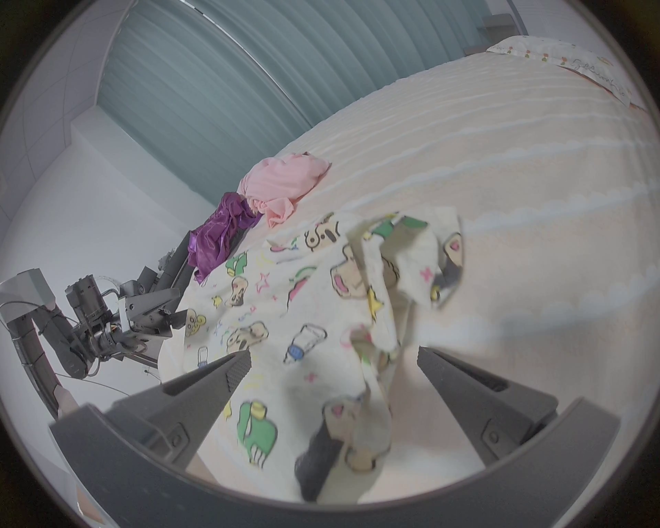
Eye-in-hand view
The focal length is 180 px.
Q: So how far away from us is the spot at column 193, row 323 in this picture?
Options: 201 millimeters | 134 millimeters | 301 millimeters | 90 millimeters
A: 201 millimeters
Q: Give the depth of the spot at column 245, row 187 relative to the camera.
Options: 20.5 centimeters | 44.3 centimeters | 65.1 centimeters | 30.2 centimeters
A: 44.3 centimeters
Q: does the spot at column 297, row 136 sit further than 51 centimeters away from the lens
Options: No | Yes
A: Yes
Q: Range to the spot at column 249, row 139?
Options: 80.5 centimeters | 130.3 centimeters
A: 130.3 centimeters
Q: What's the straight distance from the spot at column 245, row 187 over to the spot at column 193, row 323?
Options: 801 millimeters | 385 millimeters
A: 385 millimeters
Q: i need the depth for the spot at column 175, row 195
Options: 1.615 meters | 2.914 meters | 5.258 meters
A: 1.615 meters
